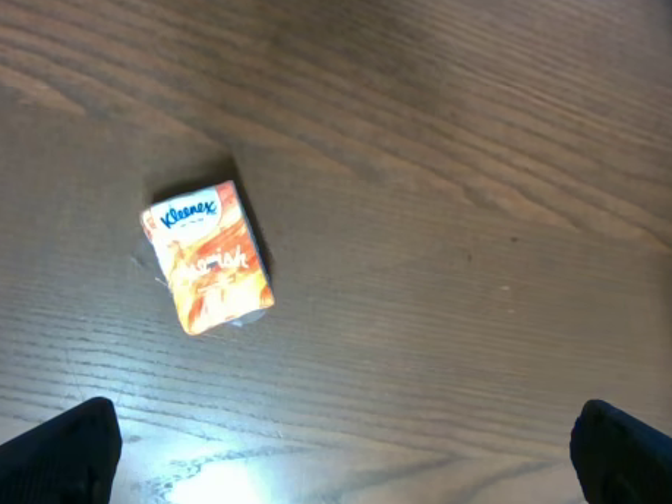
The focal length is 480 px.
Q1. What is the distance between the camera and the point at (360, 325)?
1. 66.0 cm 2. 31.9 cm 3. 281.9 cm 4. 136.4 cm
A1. 2. 31.9 cm

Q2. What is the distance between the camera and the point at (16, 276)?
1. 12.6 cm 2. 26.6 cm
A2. 2. 26.6 cm

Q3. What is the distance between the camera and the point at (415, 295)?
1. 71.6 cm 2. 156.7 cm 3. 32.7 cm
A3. 3. 32.7 cm

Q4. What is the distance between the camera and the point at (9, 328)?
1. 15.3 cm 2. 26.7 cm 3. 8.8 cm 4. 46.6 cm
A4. 2. 26.7 cm

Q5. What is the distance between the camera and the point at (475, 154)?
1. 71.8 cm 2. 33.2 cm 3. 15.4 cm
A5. 2. 33.2 cm

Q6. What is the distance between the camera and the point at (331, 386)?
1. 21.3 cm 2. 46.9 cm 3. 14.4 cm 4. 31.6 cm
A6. 4. 31.6 cm

